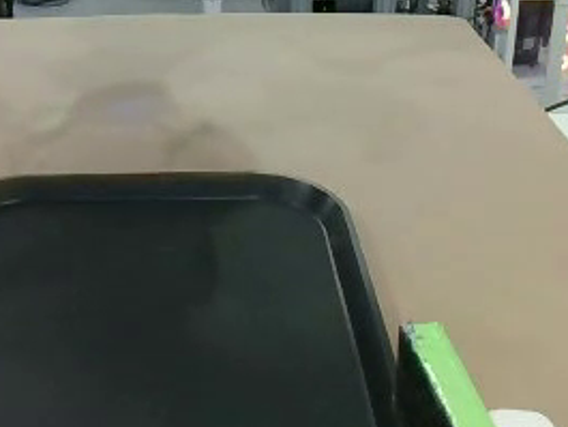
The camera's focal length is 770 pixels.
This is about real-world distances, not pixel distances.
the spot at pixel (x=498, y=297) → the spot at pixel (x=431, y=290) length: 3.9 centimeters.
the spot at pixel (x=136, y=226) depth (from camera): 48.6 centimeters.
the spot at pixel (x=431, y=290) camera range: 44.8 centimeters.
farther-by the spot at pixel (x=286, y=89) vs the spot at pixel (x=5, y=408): 33.3 centimeters.
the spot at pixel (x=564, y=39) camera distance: 257.5 centimeters.
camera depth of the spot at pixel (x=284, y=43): 78.0 centimeters.
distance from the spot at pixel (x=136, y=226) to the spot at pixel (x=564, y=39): 243.5 centimeters.
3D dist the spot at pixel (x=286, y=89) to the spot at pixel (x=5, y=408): 41.5 centimeters.
